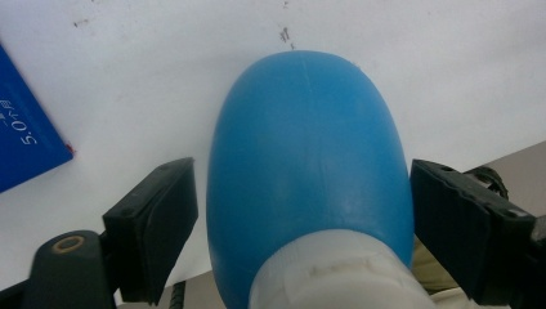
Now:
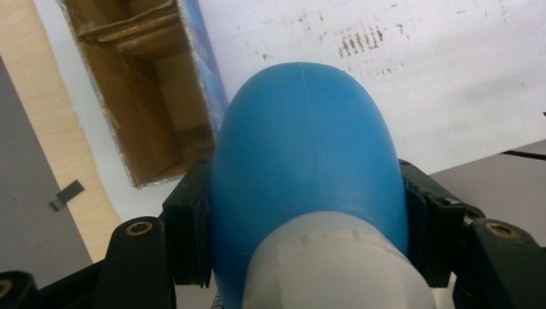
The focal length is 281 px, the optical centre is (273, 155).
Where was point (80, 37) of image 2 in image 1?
out of view
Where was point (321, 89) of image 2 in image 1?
moved
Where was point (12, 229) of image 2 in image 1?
out of view
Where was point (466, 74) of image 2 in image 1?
out of view
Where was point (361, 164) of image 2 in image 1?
moved
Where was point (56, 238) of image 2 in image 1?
out of view
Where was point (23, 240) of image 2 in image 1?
out of view
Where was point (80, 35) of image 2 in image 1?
out of view
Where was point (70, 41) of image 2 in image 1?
out of view
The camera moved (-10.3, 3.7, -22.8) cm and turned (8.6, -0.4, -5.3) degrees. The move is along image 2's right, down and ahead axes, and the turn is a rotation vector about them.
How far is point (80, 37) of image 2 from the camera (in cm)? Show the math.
Same point in image 1: out of view, so can't triangulate
Depth: about 26.3 cm
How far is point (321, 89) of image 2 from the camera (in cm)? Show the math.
Same point in image 1: it moved, so can't triangulate
Depth: about 8.4 cm
